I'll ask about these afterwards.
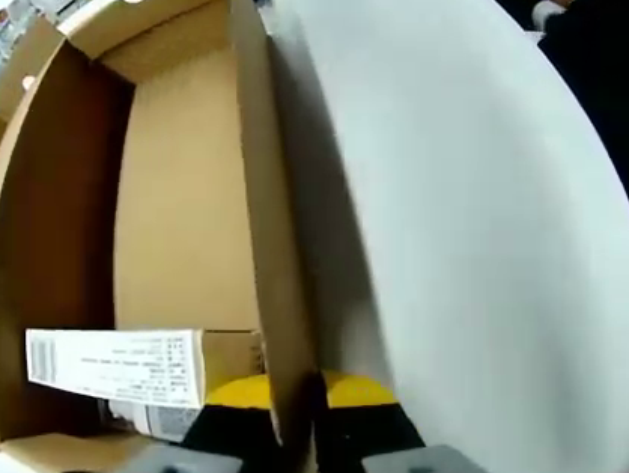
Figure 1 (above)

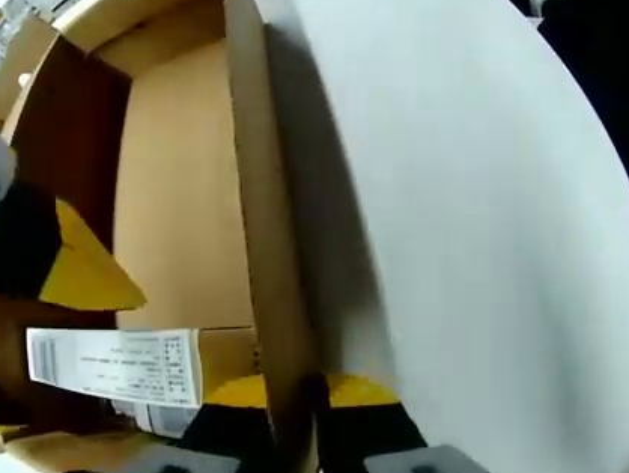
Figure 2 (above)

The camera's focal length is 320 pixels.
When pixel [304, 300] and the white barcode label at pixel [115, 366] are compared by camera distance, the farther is pixel [304, 300].
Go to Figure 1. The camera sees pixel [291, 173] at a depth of 18.8 cm.
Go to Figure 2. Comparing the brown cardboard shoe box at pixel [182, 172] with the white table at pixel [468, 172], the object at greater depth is the brown cardboard shoe box.
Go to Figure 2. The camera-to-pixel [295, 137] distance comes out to 18.2 cm.
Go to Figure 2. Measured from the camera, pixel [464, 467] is 5.0 cm away.
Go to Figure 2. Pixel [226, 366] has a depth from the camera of 10.6 cm.
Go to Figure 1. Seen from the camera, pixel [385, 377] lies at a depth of 14.7 cm.
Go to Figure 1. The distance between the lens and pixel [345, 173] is 18.2 cm.
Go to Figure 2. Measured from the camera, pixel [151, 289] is 17.4 cm away.
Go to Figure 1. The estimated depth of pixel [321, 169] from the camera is 18.6 cm.
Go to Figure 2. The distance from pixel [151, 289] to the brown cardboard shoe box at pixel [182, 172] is 7.7 cm.
